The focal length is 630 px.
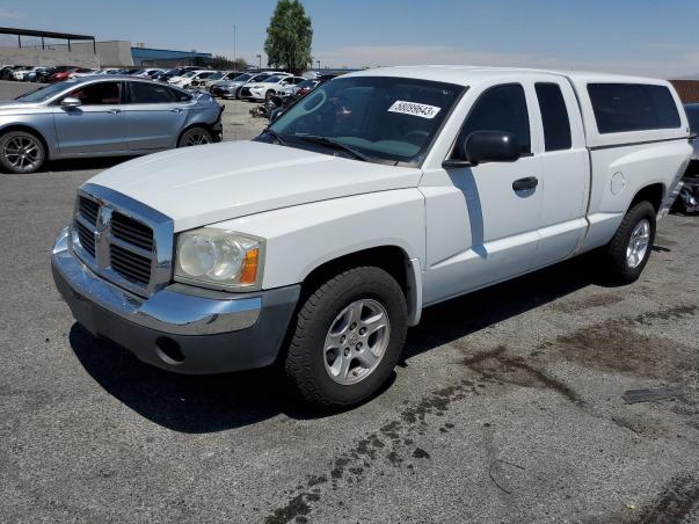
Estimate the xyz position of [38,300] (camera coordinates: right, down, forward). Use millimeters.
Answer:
(-2344, 293, 4772)

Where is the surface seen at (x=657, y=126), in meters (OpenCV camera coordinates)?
(2.80, -1.22, 5.71)

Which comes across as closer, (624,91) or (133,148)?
(624,91)

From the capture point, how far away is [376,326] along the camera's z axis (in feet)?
11.3

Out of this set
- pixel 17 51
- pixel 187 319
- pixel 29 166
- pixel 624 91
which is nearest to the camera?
pixel 187 319

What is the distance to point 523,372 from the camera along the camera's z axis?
161 inches

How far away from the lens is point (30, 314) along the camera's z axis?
4.51 meters

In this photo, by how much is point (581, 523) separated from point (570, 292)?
3303mm

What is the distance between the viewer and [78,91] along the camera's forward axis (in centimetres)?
1012

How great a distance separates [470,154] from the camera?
365 cm

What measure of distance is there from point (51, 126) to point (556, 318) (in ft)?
27.5

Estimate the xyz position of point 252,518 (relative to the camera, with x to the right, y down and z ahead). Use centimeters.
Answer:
(-40, 106, 261)

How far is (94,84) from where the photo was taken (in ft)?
33.7

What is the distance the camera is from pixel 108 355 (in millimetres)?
3966

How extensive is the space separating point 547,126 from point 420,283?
1.70m

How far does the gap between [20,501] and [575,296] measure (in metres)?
4.59

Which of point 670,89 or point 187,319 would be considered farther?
point 670,89

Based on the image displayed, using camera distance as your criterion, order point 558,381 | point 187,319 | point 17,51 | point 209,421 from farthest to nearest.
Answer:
1. point 17,51
2. point 558,381
3. point 209,421
4. point 187,319

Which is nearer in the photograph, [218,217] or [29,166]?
[218,217]

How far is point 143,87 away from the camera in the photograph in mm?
10832

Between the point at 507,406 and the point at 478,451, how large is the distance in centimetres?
55

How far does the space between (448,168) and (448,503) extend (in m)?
1.86

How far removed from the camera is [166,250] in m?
2.87
